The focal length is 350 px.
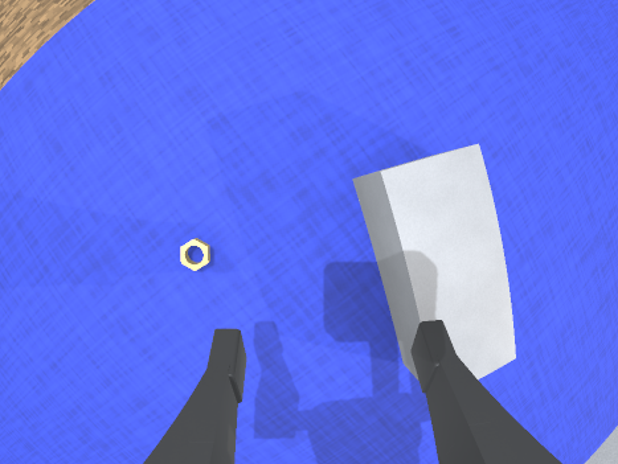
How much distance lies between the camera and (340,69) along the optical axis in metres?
0.16

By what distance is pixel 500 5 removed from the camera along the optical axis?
0.17 meters

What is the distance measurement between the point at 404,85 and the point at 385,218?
0.258ft

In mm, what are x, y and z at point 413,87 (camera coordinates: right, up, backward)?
(54, 75, -164)

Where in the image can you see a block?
(442, 254)

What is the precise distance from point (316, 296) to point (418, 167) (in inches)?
3.12

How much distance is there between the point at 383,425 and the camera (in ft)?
0.58

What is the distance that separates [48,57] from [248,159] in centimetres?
13.4

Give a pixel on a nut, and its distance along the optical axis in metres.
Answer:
(187,258), 0.153 metres

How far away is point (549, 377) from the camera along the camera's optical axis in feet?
0.64

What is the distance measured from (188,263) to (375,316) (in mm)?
96

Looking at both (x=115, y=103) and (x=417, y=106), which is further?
(x=417, y=106)

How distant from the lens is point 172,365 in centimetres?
16.0

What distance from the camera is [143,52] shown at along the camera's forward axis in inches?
5.70

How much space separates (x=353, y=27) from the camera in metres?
0.16

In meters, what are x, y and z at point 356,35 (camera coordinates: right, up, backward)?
(0.025, 0.102, -0.158)

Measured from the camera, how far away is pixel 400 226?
0.414ft

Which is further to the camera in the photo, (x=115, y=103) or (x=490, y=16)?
(x=490, y=16)
